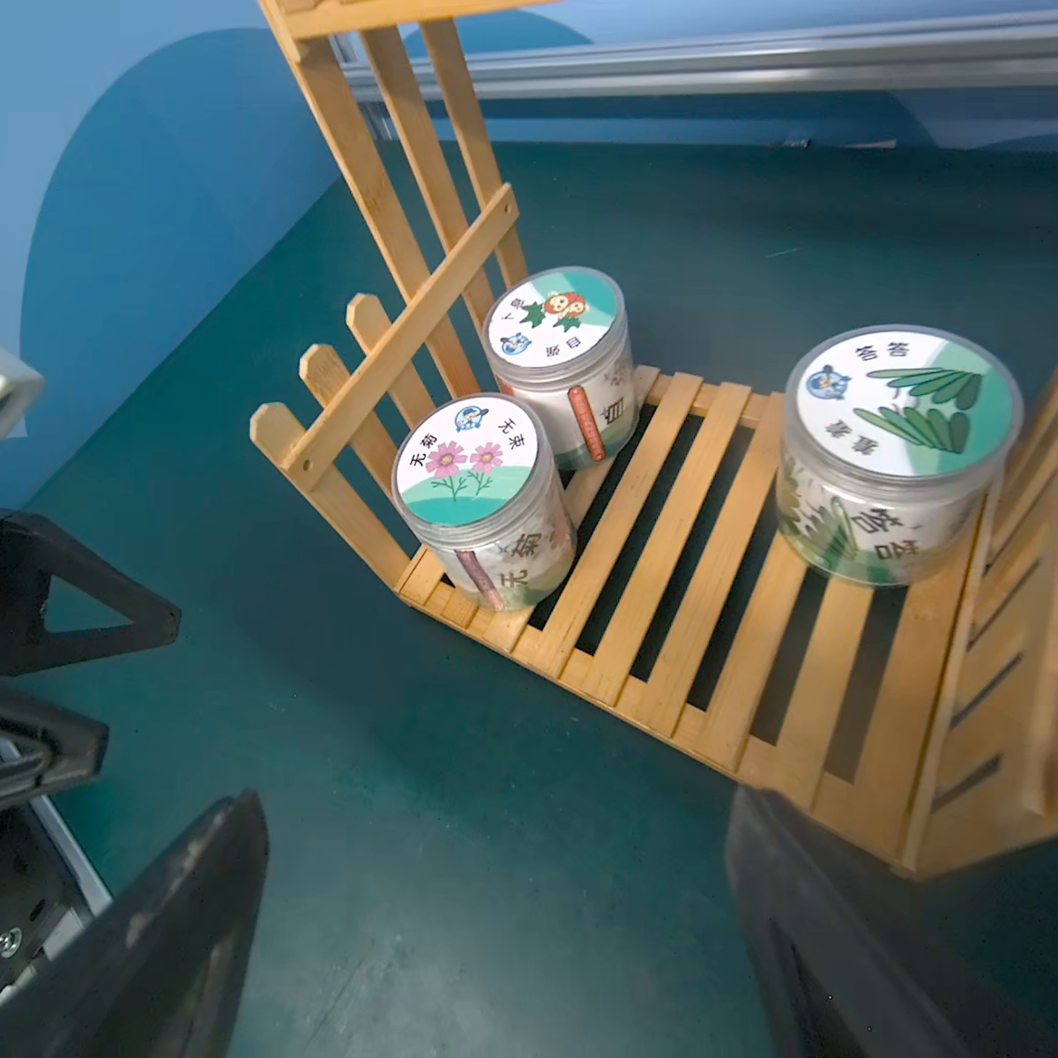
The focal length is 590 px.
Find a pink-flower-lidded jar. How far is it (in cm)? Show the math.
Pixel: (478, 490)
Edges: (411, 527), (560, 483)
Span in the image = √((560 − 411)² + (527 − 483)²) = 155 px
Physical span ≈ 7.8 cm
Depth = focal length × physical span ÷ span in the image = 590 × 7.8 ÷ 155 = 29.7 cm
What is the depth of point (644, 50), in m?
0.512
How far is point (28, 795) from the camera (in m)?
0.178
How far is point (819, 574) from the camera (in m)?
0.323
